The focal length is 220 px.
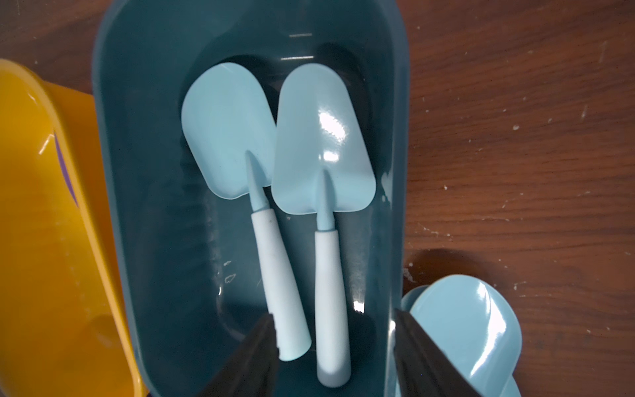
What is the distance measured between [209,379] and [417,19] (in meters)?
0.285

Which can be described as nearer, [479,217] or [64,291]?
[479,217]

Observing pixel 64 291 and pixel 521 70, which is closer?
pixel 521 70

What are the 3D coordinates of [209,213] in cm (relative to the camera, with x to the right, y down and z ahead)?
(-9.7, 1.1, 19.4)

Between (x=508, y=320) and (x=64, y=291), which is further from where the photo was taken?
(x=64, y=291)

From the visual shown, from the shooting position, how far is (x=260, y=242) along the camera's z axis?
0.547 ft

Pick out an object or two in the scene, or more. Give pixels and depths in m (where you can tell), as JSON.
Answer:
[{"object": "yellow box", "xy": [52, 240]}, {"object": "teal box", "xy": [113, 172], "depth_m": 0.133}]

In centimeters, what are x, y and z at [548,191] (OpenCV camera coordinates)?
(14.8, -0.5, 14.4)

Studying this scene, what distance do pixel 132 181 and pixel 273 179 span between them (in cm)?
9.0

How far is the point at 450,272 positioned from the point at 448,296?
16mm

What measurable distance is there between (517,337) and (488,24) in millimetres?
189

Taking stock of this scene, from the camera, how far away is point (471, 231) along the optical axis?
0.154m

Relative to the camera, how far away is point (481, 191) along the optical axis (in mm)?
151

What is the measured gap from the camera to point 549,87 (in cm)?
13.9

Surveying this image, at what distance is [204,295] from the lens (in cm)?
18.9

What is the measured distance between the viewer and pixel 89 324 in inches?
9.52

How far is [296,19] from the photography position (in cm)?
13.4

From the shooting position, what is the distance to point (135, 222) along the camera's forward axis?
145 mm
